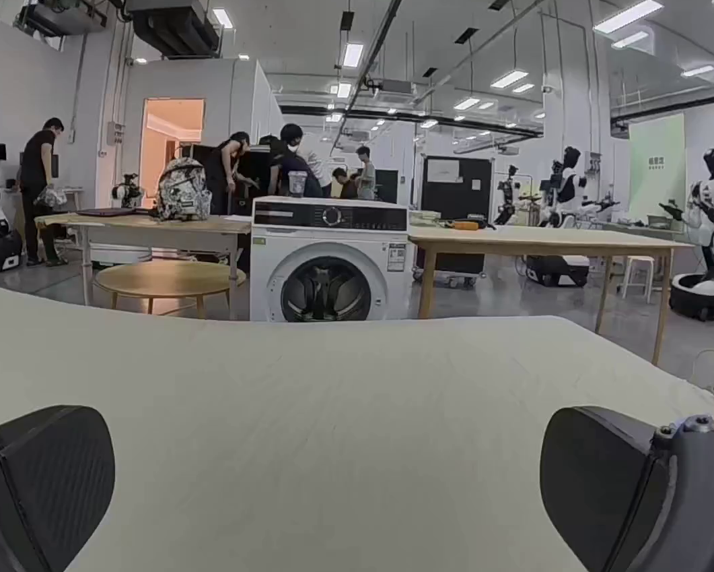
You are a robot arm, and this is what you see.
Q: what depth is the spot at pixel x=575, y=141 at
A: The depth is 559.1 cm.
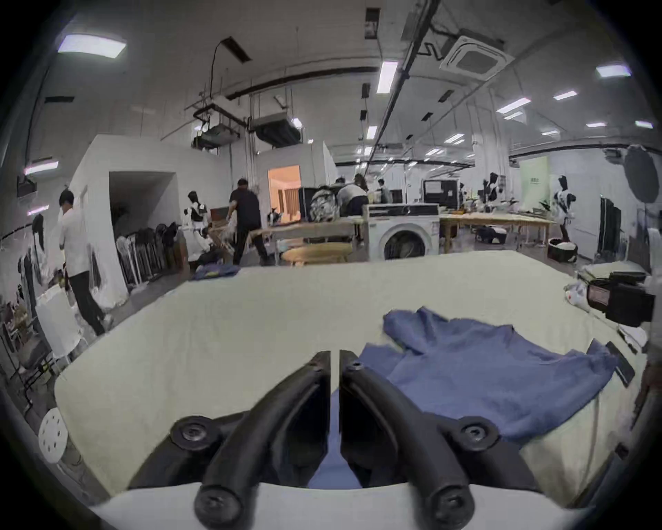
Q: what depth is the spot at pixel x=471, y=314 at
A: The depth is 45.4 cm.
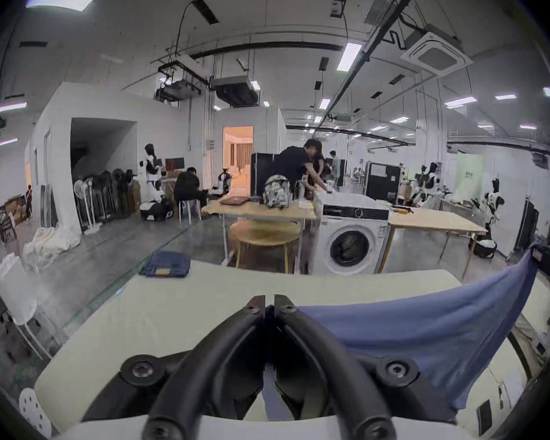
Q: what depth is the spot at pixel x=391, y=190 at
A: The depth is 300.5 cm.
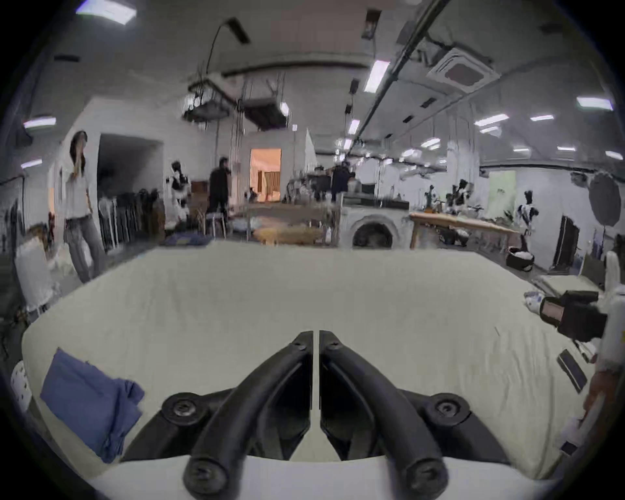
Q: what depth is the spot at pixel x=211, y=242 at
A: The depth is 94.4 cm.
